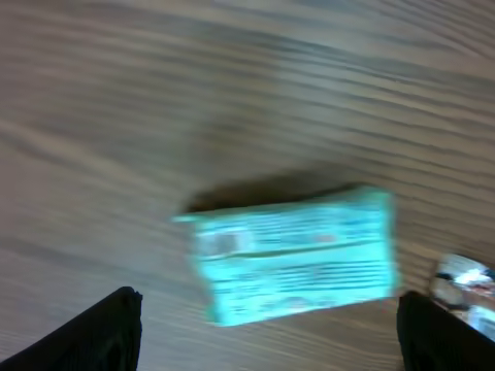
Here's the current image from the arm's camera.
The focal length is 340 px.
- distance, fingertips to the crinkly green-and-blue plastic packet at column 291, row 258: 10 cm
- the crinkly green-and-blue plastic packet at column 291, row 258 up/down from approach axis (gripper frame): 5 cm down
